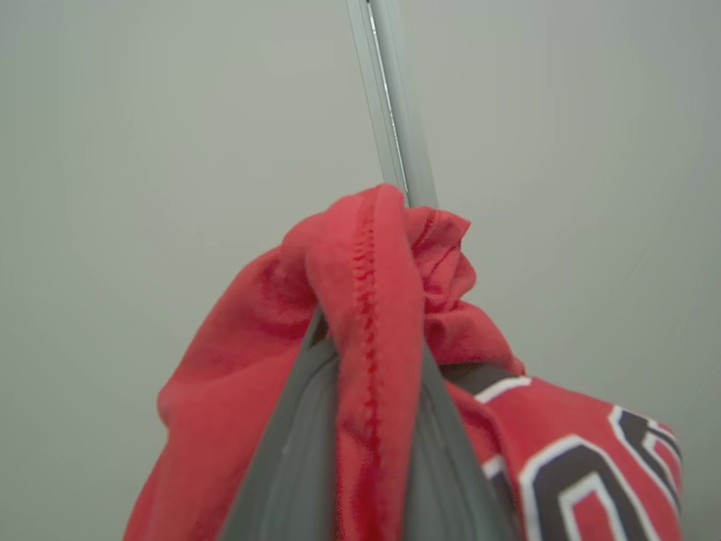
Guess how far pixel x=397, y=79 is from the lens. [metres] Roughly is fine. 0.51
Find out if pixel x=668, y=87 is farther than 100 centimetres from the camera No
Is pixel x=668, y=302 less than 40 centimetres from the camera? No
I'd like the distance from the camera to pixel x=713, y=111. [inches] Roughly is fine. 23
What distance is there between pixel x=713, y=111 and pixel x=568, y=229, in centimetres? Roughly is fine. 33
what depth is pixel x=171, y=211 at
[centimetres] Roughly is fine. 46
